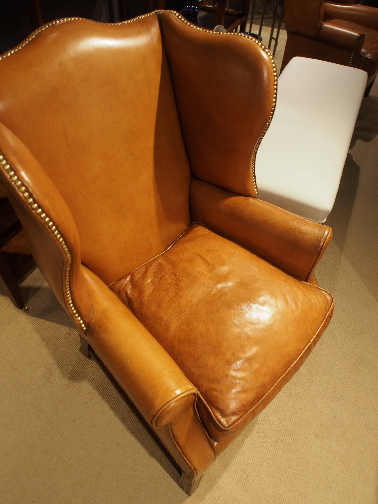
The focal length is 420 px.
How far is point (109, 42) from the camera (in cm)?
101.8
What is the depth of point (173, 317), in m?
1.111
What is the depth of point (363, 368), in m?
1.464
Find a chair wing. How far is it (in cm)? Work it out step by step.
Location: (220, 100)
Endpoints: (204, 31), (242, 194)
Apparent size = √((242 - 204)² + (194 - 31)²) = 167 px
Actual size ≈ 44.0 cm
Depth = focal length · actual size / apparent size = 420 · 44.0 / 167 = 110.7 cm
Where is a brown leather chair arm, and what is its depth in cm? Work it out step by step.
Location: (136, 357)
Endpoints: (81, 266), (177, 416)
Apparent size = √((177 - 81)² + (416 - 266)²) = 178 px
Actual size ≈ 38.4 cm
Depth = focal length · actual size / apparent size = 420 · 38.4 / 178 = 90.6 cm
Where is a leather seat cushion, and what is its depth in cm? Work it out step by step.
Location: (226, 322)
Endpoints: (154, 257), (288, 378)
Apparent size = √((288 - 154)² + (378 - 257)²) = 181 px
Actual size ≈ 47.3 cm
Depth = focal length · actual size / apparent size = 420 · 47.3 / 181 = 109.8 cm
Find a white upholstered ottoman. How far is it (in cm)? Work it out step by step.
Location: (310, 136)
Endpoints: (290, 210), (328, 62)
Apparent size = √((328 - 290)² + (210 - 62)²) = 153 px
Actual size ≈ 58.4 cm
Depth = focal length · actual size / apparent size = 420 · 58.4 / 153 = 160.3 cm
